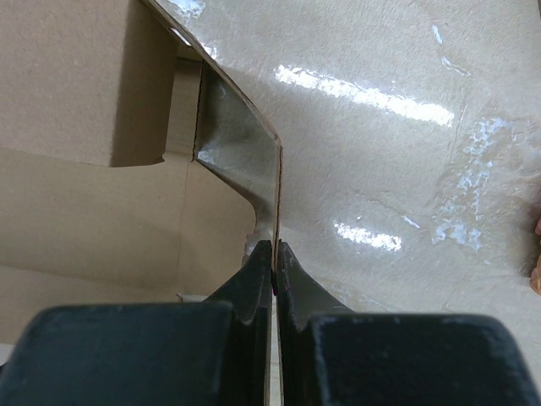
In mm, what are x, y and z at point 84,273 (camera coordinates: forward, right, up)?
(205, -119, -41)

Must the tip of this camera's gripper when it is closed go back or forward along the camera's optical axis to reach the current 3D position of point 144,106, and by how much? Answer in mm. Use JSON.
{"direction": "back", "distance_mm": 44}

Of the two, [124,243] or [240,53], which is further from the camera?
[124,243]

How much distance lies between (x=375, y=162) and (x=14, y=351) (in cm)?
17.6

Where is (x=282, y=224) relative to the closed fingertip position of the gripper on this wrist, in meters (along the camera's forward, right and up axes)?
(0.047, 0.005, 0.008)

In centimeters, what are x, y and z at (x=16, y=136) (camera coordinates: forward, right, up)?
(8.6, -6.8, 1.9)

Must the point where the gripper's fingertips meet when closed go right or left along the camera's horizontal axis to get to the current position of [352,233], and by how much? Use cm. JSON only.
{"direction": "right", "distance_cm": 4.5}

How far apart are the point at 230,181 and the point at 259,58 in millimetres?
67

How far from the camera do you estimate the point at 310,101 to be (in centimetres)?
17.7

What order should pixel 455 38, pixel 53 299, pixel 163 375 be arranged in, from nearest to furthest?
pixel 163 375 → pixel 455 38 → pixel 53 299

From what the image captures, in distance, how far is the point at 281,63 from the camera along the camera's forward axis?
0.172 m

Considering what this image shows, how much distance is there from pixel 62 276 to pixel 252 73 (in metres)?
0.169

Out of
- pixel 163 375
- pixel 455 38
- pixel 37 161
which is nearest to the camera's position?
pixel 163 375

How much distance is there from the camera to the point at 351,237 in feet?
0.644

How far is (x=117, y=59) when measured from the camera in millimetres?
86

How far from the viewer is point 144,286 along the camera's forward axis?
0.679 feet

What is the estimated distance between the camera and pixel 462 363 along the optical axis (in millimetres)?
30

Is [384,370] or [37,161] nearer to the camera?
[384,370]

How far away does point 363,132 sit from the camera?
0.590 feet

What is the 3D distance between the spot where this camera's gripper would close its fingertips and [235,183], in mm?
57

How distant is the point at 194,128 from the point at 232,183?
0.119 ft

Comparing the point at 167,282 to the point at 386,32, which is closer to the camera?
the point at 386,32

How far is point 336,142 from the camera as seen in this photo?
182 mm

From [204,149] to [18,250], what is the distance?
0.132 metres

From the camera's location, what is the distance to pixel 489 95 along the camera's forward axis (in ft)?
0.563

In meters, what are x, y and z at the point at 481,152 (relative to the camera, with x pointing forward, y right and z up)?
(0.180, 0.111, 0.030)

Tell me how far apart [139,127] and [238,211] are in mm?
94
